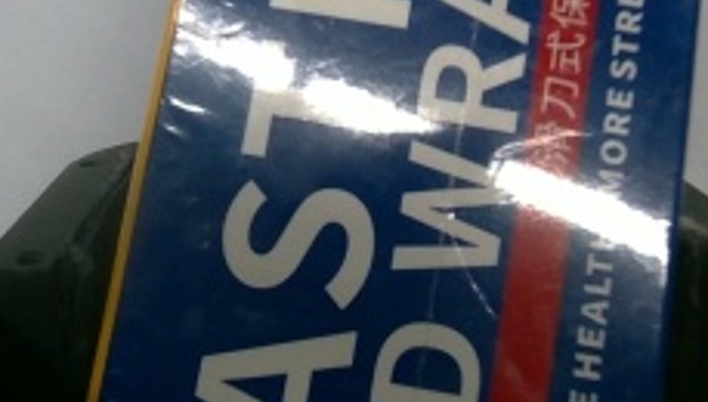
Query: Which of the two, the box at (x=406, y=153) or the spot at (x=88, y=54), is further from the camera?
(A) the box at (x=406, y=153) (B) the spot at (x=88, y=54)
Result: B
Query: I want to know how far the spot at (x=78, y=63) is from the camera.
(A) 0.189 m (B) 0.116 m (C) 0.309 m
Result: B
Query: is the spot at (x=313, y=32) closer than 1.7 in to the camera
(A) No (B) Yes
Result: A
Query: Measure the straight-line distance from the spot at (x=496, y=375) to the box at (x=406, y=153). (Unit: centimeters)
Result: 1.9 cm
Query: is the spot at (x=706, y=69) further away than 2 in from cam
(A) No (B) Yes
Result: B
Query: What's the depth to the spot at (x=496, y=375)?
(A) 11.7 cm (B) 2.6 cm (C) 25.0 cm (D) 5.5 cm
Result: D
